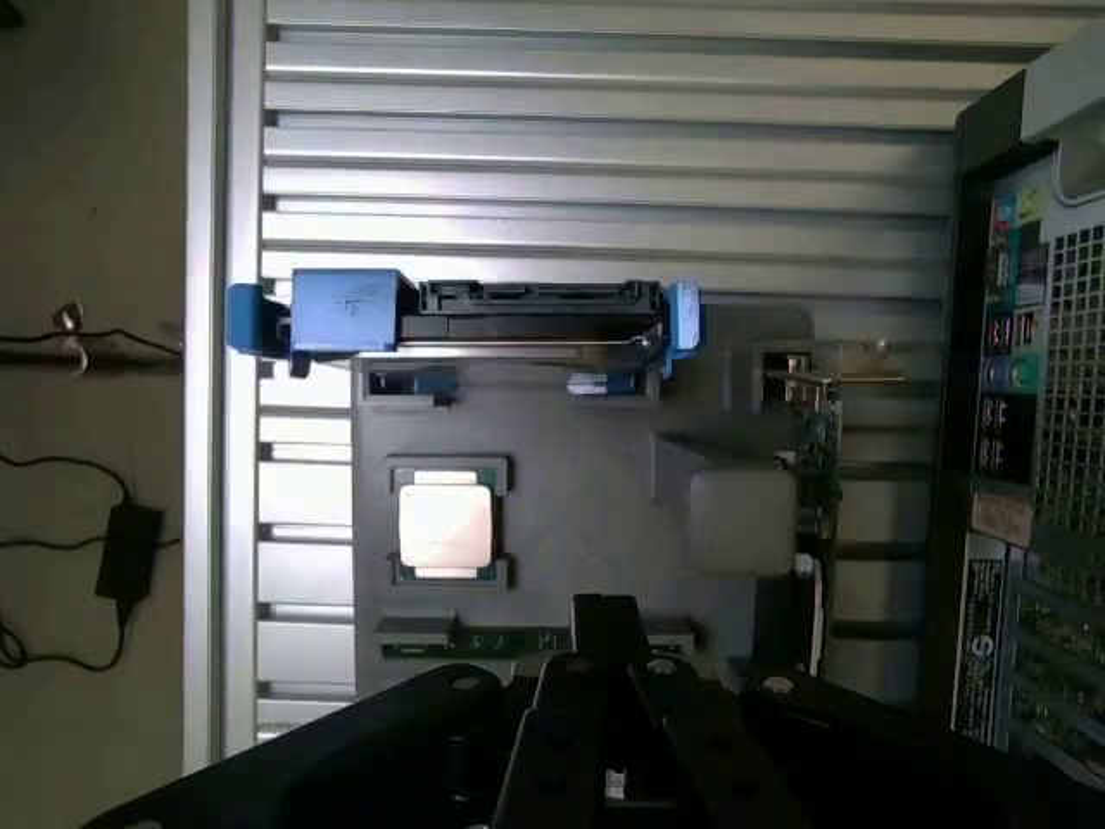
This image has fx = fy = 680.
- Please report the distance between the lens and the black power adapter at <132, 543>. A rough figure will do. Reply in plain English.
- I'd estimate 118 centimeters.
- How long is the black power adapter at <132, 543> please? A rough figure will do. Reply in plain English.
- Roughly 22 centimeters at its longest.
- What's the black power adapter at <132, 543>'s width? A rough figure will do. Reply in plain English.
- Something like 9 centimeters.
